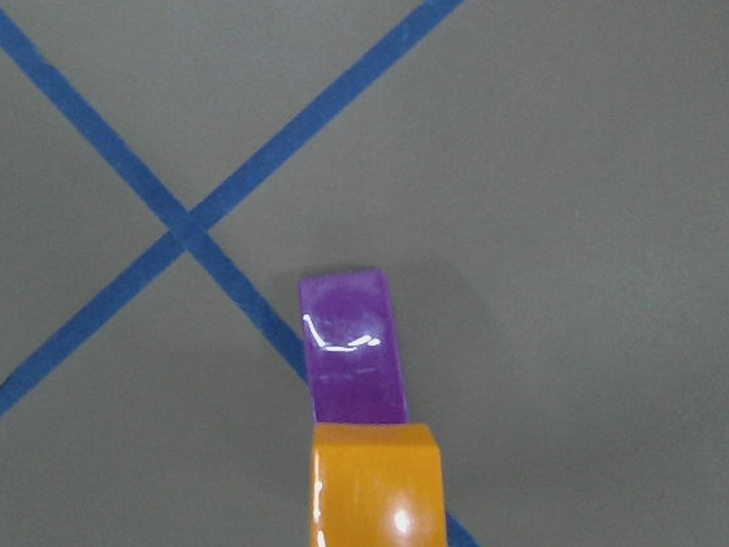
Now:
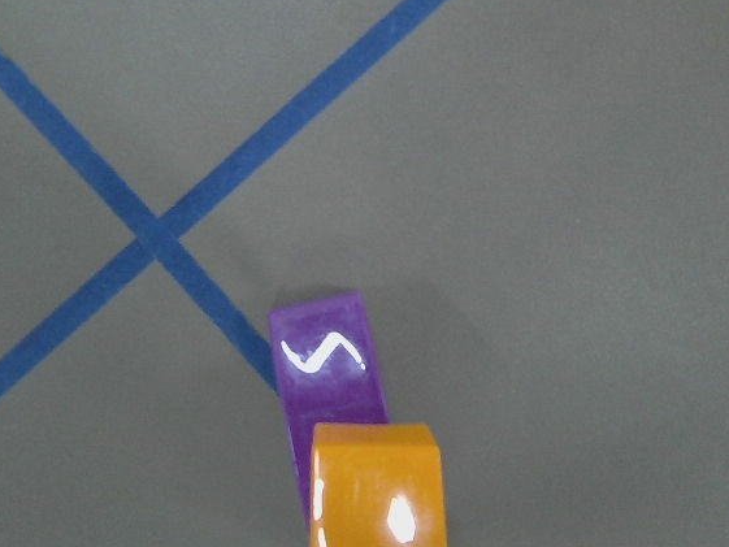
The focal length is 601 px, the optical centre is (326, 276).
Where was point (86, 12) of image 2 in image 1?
[122, 22]
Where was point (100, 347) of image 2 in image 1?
[136, 331]
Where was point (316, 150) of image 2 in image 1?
[334, 148]
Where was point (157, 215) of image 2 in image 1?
[188, 209]
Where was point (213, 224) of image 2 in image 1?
[240, 217]
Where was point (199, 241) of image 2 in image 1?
[226, 233]
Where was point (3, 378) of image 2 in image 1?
[47, 360]
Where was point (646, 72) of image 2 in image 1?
[642, 74]
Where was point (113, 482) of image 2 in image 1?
[149, 455]
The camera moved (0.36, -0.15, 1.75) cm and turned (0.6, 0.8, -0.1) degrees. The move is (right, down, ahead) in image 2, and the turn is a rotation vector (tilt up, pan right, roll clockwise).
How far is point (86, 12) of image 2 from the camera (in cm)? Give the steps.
In image 1: (122, 22)
Lens distortion: small
Without the rotation = (122, 22) rotated by (-0.6, -0.8, 0.1) degrees = (114, 28)
Shift in x = 114 - 86 = 28 px
Pixels from centre = 114 - 326 = -212 px
Depth = (focal length · move right - pixels from centre · move ahead) / shift = (601 · 0.36 - (-212) · 1.75) / 28 = (216.36 - (-371)) / 28 = 587.36 / 28 = 21.0 cm
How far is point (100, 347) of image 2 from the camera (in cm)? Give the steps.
In image 1: (136, 331)
Lens distortion: small
Without the rotation = (136, 331) rotated by (-0.6, -0.8, 0.1) degrees = (126, 337)
Shift in x = 126 - 100 = 26 px
Pixels from centre = 126 - 326 = -200 px
Depth = (focal length · move right - pixels from centre · move ahead) / shift = (601 · 0.36 - (-200) · 1.75) / 26 = (216.36 - (-350)) / 26 = 566.36 / 26 = 21.8 cm
